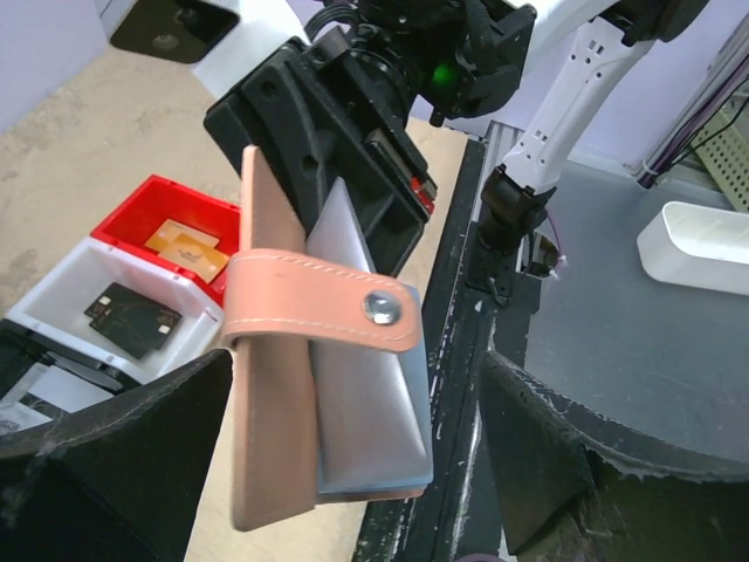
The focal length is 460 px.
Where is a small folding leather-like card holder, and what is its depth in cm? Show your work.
Location: (289, 299)
Edges: (224, 338), (420, 338)
Size in the image = 420 - 224 = 196 px
Physical size ≈ 5.0 cm
Distance = focal length * physical size / size in the image = 460 * 5.0 / 196 = 11.7 cm
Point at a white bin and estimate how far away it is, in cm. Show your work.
Location: (50, 309)
Edges: (95, 358), (142, 260)
Size in the image = sqrt((142 - 95)^2 + (358 - 260)^2) = 109 px
Physical size ≈ 12.3 cm
Distance = focal length * physical size / size in the image = 460 * 12.3 / 109 = 51.9 cm
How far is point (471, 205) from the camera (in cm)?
76.5
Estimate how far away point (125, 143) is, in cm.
73.1
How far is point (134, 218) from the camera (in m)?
0.589
